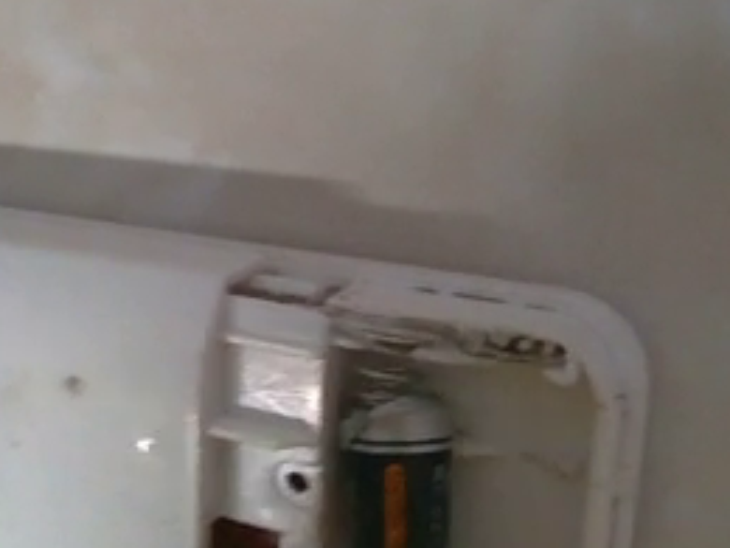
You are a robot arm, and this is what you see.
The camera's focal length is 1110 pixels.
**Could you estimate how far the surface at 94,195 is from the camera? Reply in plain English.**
In camera coordinates, the surface at 94,195 has a depth of 0.124 metres.

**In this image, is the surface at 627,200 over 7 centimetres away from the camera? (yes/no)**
Yes.

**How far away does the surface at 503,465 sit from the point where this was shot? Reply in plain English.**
The surface at 503,465 is at a depth of 0.109 metres.

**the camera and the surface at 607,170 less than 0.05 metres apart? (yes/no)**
No.

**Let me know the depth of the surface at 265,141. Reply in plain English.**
The surface at 265,141 lies at roughly 0.114 metres from the camera.

